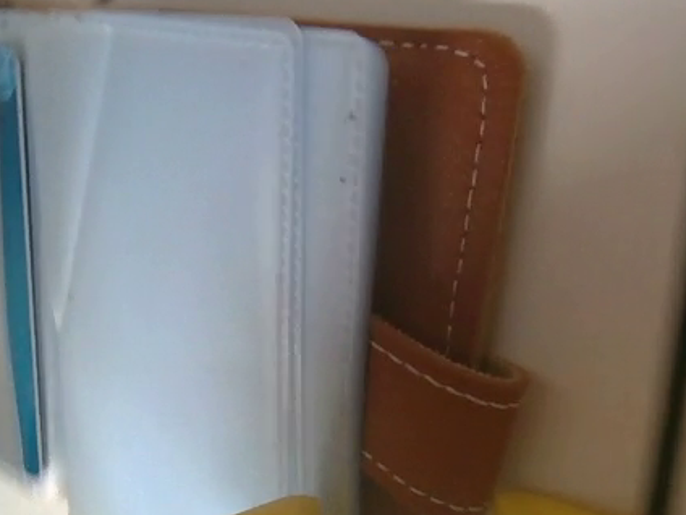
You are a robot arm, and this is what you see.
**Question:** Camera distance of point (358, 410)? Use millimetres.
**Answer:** Around 88 millimetres.

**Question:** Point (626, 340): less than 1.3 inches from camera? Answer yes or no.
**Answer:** No

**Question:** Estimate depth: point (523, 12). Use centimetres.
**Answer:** Maybe 8 centimetres.

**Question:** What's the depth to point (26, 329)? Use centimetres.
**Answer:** Estimated at 13 centimetres.

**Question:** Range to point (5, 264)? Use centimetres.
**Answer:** About 13 centimetres from the camera.

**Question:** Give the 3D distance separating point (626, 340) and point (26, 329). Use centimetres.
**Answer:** roughly 11 centimetres

